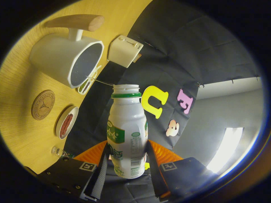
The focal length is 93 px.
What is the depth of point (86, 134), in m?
0.77
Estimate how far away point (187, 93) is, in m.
1.23
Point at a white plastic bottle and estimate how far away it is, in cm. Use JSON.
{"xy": [127, 127], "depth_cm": 10.0}
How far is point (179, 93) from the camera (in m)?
1.16
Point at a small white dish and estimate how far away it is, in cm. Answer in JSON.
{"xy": [67, 122], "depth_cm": 36.5}
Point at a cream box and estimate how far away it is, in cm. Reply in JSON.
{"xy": [124, 50], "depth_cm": 43.5}
